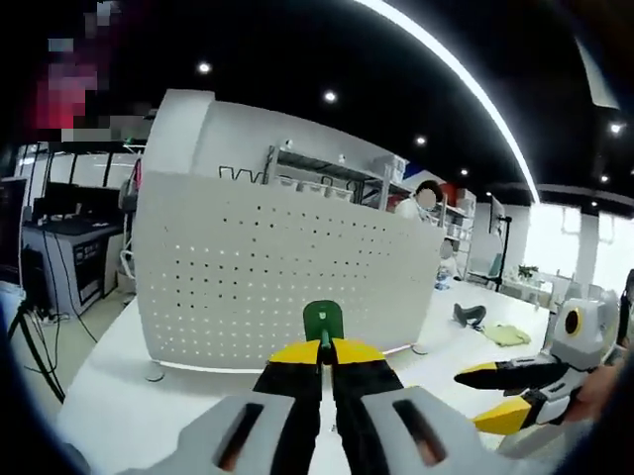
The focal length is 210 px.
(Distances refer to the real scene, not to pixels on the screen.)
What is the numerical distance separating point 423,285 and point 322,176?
2.668 m

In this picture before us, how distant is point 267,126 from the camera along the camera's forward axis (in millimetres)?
2514

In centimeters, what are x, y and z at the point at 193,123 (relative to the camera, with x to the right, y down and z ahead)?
(-154.6, -143.2, 186.2)

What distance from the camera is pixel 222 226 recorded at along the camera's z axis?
12.05 inches

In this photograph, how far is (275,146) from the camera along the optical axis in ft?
6.556

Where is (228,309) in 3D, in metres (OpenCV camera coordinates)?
(-0.165, 0.117, 0.328)

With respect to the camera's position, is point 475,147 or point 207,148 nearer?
point 207,148

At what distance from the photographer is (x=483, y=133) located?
2.299 metres

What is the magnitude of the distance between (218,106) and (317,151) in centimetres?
162.2

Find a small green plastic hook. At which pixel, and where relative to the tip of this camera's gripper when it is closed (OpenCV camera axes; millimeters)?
(323, 323), offset (3, -2, -5)

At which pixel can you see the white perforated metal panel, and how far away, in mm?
[277,267], 354 mm

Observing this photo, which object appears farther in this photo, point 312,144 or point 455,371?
point 312,144

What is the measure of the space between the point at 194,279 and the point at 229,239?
92mm

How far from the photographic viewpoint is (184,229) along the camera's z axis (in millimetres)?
281

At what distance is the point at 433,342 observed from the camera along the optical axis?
57.5 centimetres

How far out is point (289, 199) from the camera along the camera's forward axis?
1.127 feet

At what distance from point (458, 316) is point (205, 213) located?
0.957 meters

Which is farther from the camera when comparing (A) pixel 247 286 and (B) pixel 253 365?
(B) pixel 253 365

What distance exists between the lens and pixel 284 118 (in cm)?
259.5
